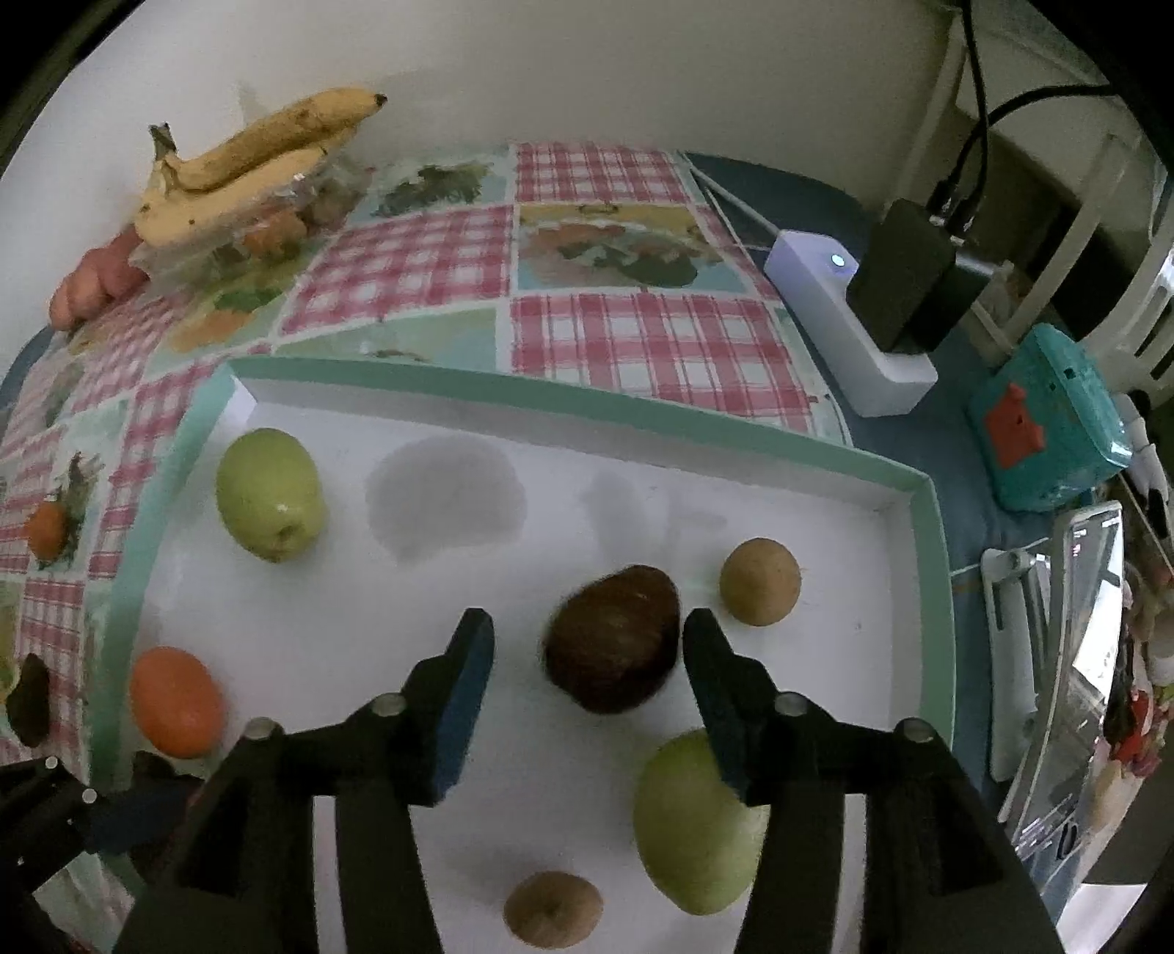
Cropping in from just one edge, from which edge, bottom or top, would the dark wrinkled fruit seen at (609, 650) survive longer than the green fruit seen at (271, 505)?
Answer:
top
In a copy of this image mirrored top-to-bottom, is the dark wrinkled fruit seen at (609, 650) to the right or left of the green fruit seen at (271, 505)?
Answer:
right
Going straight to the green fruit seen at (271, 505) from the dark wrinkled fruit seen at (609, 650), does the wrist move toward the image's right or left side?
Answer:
left
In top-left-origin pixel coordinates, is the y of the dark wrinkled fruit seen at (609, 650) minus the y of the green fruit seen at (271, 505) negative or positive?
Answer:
positive
